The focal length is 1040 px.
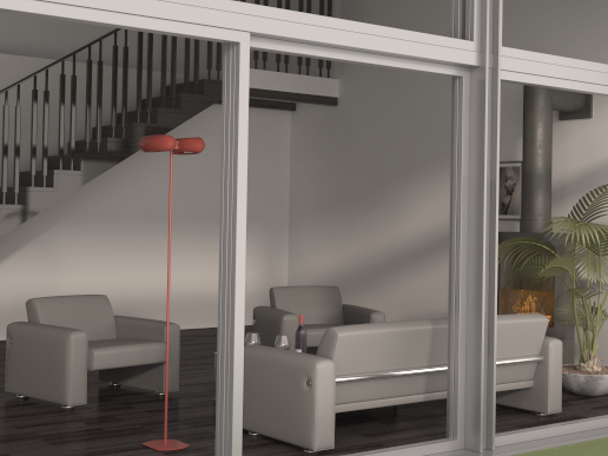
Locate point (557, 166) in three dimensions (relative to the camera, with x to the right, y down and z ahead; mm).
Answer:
(2387, -575, 9654)

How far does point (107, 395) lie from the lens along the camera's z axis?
7893mm

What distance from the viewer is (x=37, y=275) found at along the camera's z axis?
11480 mm

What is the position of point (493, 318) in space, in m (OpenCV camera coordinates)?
(1.09, 0.52, 5.95)

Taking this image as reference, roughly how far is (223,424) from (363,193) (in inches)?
283

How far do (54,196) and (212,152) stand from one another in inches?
102

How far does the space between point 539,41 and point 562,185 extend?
143 centimetres

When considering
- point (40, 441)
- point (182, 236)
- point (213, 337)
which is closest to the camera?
point (40, 441)

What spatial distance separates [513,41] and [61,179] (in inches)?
184

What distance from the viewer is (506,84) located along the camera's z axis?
33.5ft

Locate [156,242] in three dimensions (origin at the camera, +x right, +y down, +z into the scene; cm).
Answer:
(-170, 16, 1227)

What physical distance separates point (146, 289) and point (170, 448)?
20.5ft

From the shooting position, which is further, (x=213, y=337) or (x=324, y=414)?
(x=213, y=337)

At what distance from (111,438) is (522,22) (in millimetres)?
5896

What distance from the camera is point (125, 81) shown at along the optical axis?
10933 millimetres

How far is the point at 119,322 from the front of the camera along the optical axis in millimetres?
8208

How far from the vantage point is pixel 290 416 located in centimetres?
605

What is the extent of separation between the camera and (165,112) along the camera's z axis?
1120cm

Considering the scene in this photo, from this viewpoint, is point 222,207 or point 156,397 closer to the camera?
point 222,207

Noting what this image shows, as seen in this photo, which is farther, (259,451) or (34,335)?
(34,335)

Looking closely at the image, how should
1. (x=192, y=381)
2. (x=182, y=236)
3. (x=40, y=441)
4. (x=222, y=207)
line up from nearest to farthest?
(x=222, y=207), (x=40, y=441), (x=192, y=381), (x=182, y=236)

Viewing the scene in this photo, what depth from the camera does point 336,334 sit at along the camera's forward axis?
19.6ft

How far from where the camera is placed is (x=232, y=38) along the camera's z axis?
497cm
